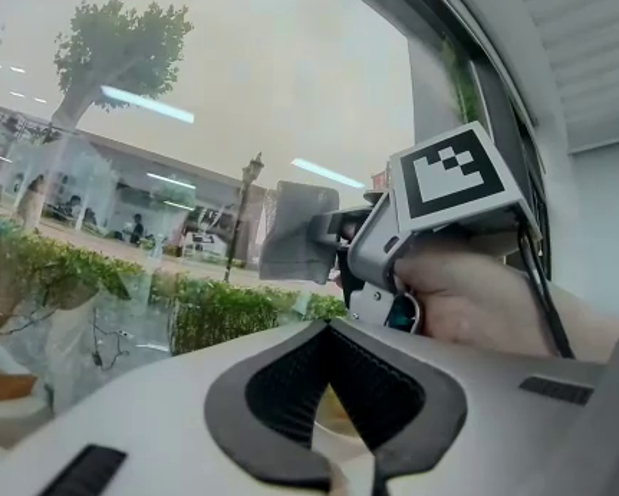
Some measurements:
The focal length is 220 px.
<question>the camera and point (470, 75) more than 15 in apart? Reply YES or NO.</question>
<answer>YES</answer>
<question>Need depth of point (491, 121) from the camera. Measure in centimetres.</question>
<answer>72.0 cm</answer>
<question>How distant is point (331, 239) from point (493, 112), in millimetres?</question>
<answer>1196 mm</answer>
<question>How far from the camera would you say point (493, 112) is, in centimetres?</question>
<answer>71.3 cm</answer>
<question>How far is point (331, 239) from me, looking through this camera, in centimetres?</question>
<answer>18.4 cm</answer>
